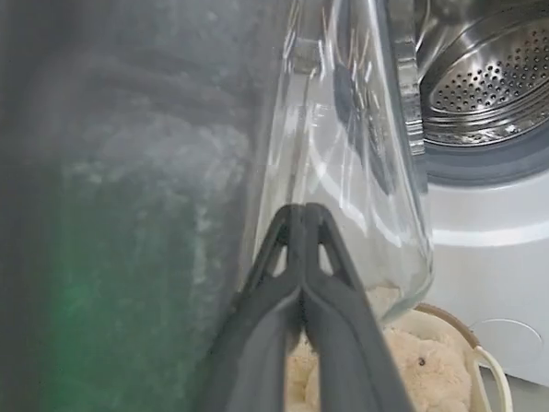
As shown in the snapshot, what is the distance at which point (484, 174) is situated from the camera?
529mm

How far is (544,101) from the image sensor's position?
476 mm

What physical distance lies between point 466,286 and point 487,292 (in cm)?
3.0

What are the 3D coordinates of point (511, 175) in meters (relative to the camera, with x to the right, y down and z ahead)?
(0.286, -0.036, 0.519)

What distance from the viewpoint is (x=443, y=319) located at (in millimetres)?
596

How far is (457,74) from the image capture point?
0.501 m

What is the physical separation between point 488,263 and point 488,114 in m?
0.197

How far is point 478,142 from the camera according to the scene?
20.48 inches

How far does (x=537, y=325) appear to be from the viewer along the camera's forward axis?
604mm

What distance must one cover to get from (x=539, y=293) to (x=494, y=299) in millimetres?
58

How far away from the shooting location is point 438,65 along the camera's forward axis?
50.3 centimetres

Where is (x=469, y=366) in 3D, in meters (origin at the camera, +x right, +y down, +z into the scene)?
(0.247, 0.206, 0.558)

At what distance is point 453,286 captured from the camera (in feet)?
2.001

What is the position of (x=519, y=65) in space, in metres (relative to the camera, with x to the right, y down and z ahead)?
(0.272, -0.156, 0.471)

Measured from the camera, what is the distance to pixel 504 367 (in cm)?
66.9

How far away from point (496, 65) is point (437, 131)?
0.333 feet

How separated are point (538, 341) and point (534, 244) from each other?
0.179 meters

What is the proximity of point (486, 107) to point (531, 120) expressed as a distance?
0.174 ft
